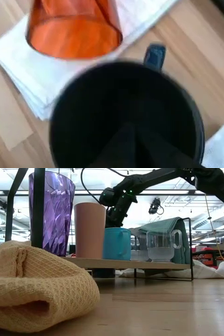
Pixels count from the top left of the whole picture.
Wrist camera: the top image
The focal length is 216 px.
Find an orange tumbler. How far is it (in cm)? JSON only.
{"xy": [71, 12], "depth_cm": 16.9}
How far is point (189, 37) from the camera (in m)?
0.235
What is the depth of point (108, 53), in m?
0.240
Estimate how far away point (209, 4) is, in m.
0.234
